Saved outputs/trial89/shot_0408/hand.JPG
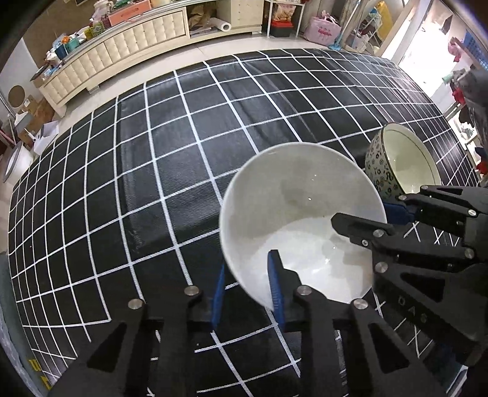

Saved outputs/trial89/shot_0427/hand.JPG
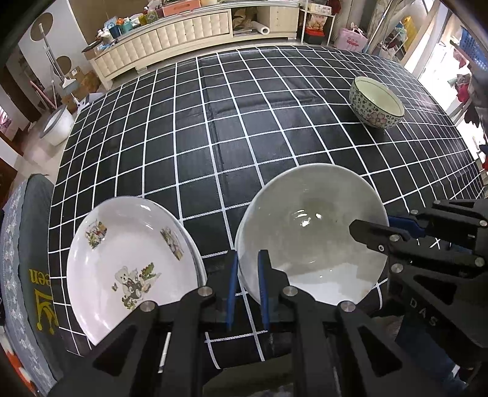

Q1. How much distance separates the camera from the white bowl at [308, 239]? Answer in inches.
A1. About 5.7 inches.

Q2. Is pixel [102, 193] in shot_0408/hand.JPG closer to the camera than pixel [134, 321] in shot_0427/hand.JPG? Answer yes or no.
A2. No.

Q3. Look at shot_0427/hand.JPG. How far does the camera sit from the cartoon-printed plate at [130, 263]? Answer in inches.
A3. About 6.5 inches.

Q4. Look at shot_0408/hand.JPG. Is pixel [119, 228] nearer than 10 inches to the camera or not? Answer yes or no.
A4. Yes.

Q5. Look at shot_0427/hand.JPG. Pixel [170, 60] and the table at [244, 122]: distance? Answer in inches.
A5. About 57.1 inches.

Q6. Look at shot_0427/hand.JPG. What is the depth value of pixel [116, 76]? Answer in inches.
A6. About 44.5 inches.

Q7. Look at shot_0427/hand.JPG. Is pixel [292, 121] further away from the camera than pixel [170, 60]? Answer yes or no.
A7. No.

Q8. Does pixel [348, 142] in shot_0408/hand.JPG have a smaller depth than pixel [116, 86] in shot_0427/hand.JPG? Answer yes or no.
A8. Yes.

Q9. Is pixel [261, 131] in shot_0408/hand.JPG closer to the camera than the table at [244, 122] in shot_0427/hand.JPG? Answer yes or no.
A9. Yes.

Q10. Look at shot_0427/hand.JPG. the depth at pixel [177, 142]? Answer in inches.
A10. About 9.8 inches.

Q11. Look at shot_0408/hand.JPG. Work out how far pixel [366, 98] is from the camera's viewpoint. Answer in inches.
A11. About 9.1 inches.

